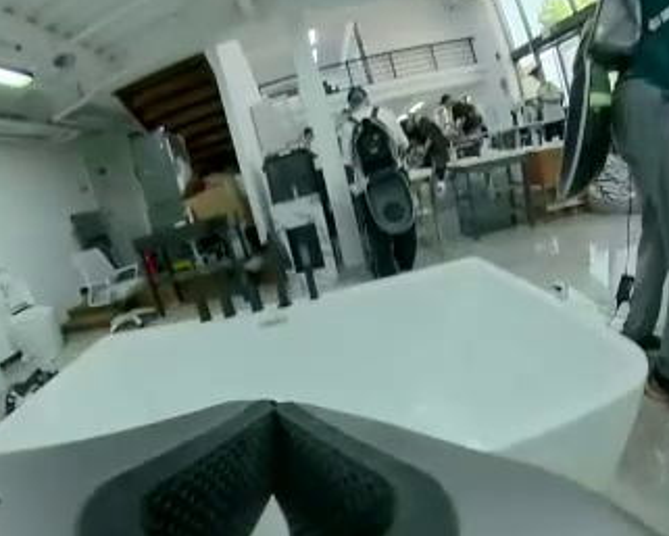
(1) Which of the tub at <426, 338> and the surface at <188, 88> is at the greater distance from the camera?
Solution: the surface at <188, 88>
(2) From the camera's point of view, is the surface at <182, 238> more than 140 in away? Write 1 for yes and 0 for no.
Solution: 0
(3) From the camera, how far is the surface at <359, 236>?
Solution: 319.1 cm
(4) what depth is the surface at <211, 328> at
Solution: 99.5 cm
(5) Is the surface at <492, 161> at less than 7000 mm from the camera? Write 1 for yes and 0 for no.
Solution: 1
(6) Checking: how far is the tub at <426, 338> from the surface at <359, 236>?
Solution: 253.2 cm
